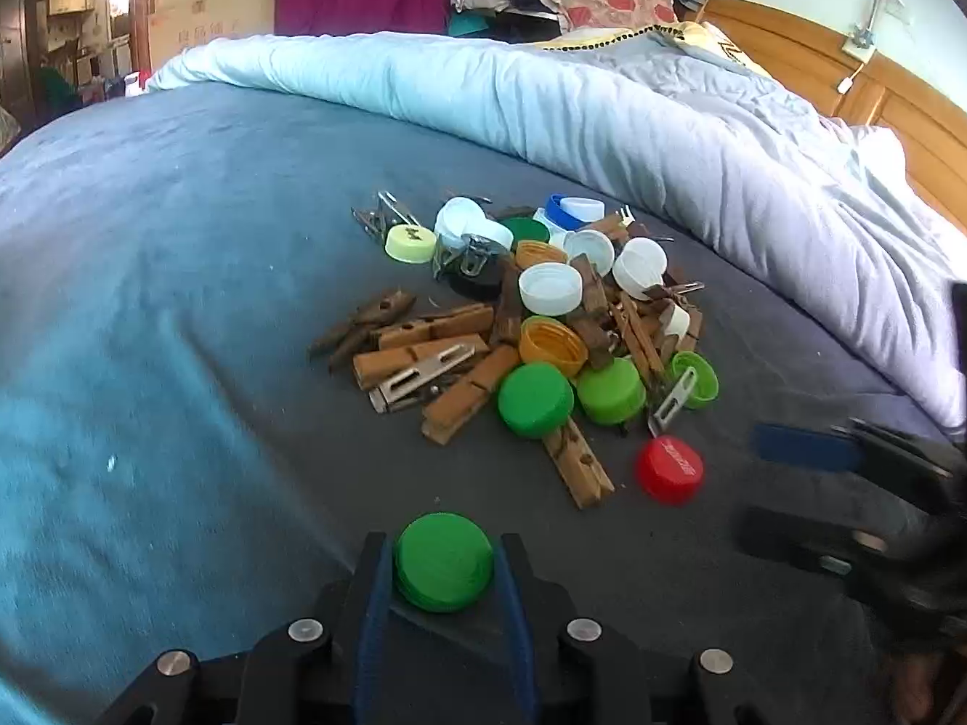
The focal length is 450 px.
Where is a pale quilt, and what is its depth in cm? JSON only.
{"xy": [660, 128], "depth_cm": 30.2}
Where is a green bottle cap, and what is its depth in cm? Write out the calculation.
Position in the image: (443, 561)
Edges: (443, 511), (443, 613)
Span in the image = 613 - 511 = 102 px
Physical span: about 3.0 cm
Depth = focal length * physical span / span in the image = 450 * 3.0 / 102 = 13.2 cm
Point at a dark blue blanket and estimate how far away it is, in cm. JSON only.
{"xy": [77, 308], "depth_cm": 18.6}
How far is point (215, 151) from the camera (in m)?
0.35
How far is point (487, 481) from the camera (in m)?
0.16
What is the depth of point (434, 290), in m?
0.23
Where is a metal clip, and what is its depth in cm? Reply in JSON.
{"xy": [421, 378], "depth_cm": 17.7}
